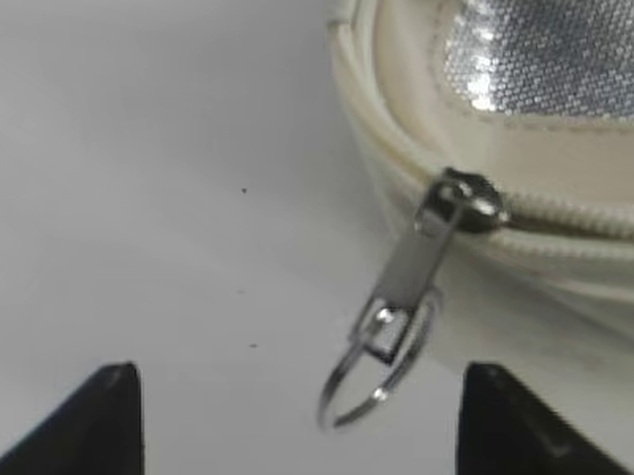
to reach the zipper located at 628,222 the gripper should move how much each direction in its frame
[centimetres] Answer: The move is 4.3 cm right, 3.7 cm up and 0.5 cm back.
